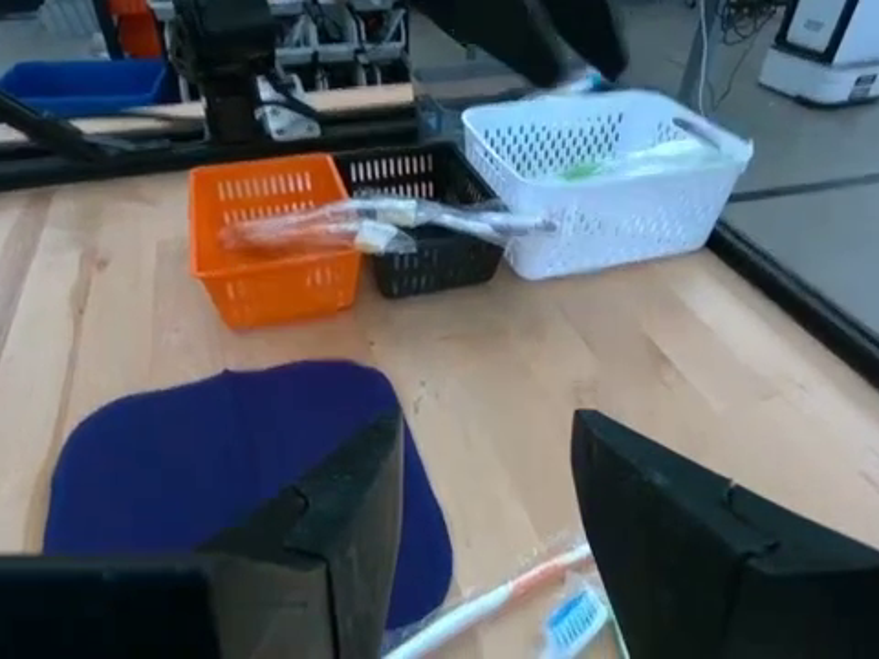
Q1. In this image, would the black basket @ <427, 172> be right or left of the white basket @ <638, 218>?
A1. left

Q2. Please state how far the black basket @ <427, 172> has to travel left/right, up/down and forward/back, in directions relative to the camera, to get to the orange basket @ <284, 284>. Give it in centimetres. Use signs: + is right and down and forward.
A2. [-9.4, 11.0, -13.8]

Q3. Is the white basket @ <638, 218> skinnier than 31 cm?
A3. Yes

